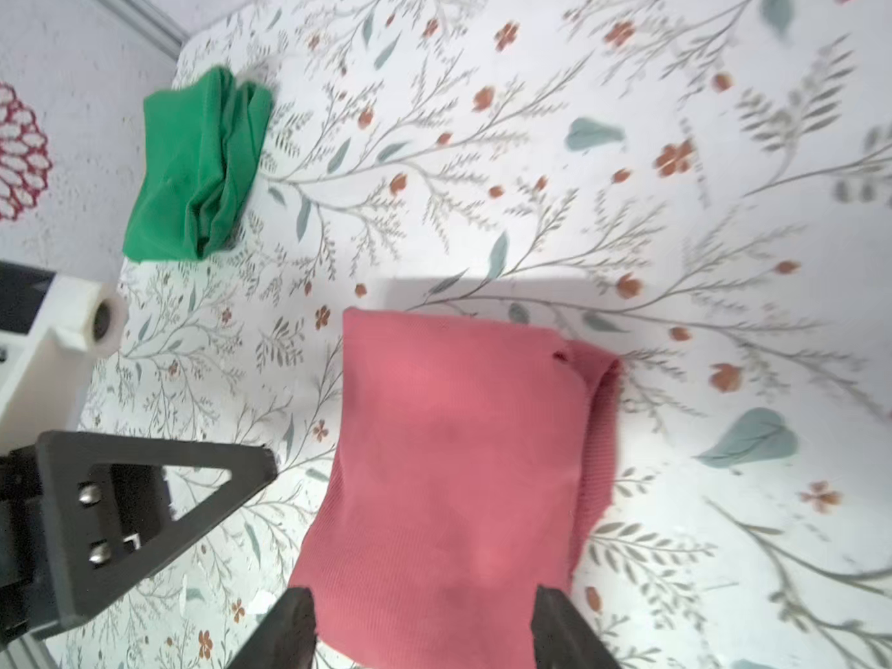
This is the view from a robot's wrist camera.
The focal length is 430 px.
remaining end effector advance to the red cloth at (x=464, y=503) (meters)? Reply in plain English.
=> Counting only the direction the gripper points, the red cloth is ahead of the jaw tips by 0.085 m.
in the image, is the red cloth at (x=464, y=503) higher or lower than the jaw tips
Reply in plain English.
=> The red cloth at (x=464, y=503) is higher in the image.
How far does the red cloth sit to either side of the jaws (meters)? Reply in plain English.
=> To be in line with the red cloth, the fingertips should slide 0.020 m right.
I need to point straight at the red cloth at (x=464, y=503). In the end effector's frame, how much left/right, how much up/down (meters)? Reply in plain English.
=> To center the red cloth at (x=464, y=503) on the tool axis, the gripper moves 0.020 m right and 0.051 m down.
